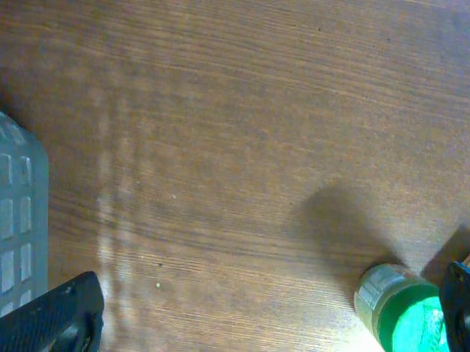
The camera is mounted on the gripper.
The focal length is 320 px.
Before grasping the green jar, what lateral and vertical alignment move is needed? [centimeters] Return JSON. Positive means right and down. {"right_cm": 10.0, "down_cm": 11.4}
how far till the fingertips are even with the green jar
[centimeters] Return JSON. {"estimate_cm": 10.2}
